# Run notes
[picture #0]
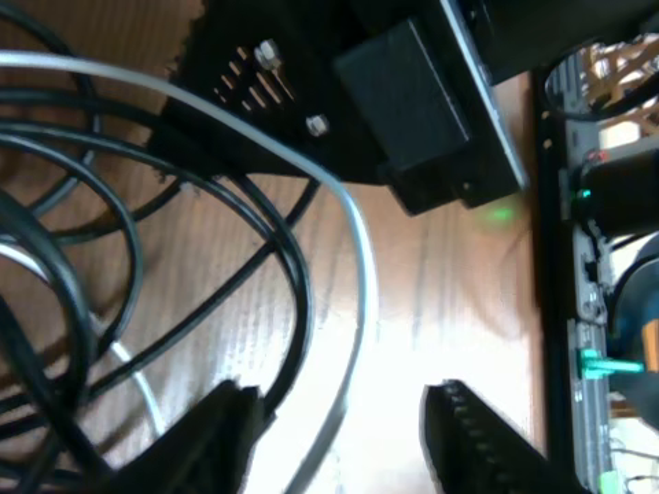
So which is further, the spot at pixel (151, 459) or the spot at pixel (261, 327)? The spot at pixel (261, 327).
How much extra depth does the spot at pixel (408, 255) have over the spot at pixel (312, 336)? 2.0 inches.
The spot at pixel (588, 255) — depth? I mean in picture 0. 13.7 inches.
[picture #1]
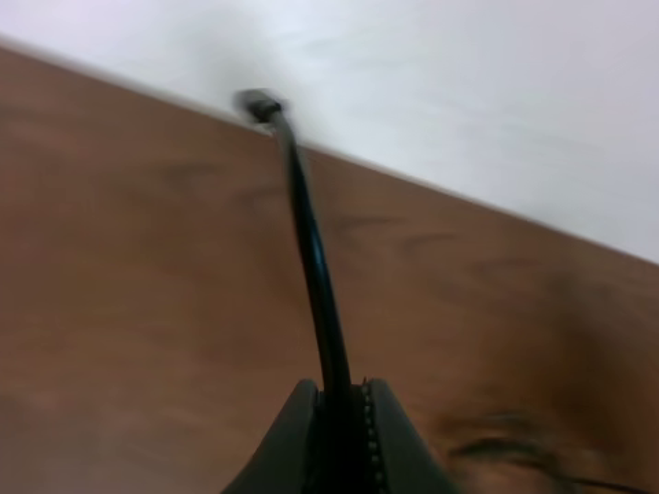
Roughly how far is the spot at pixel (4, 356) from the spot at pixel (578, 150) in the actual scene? 24.3 inches.
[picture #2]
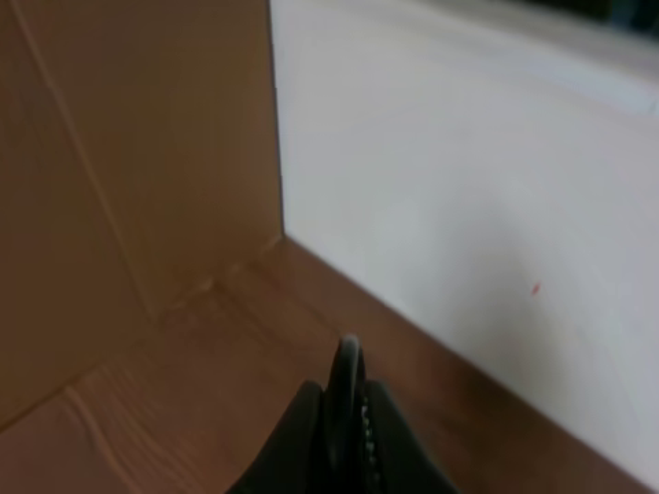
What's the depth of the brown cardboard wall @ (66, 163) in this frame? 15.6 inches.
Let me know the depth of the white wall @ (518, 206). 15.3 inches.
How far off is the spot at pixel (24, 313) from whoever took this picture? 17.2 inches.
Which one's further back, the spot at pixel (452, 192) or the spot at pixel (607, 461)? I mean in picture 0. The spot at pixel (607, 461).
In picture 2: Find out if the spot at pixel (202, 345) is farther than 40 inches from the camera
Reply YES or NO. NO.
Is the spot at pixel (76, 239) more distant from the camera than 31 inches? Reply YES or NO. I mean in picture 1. NO.
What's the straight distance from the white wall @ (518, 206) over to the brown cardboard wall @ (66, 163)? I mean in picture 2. 15.7 inches.
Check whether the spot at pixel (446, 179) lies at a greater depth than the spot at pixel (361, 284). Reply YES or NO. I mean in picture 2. NO.
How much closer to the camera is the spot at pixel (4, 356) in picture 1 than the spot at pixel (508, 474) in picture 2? 2.7 inches.
